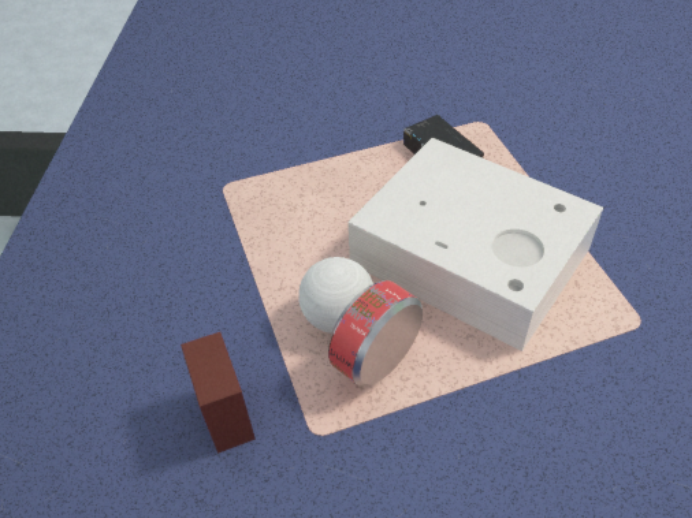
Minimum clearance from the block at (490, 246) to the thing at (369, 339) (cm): 3.7 centimeters
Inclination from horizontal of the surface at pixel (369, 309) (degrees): 12 deg
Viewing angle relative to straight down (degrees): 43 deg
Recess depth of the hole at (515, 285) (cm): 0.8 centimeters
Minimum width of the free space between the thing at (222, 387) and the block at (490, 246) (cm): 16.4 centimeters
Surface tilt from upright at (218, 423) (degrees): 0 deg
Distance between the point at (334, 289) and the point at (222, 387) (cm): 12.7 centimeters
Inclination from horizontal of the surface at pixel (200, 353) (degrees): 0 deg
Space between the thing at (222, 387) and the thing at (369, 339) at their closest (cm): 7.3 centimeters
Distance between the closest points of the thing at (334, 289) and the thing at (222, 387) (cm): 7.5 centimeters
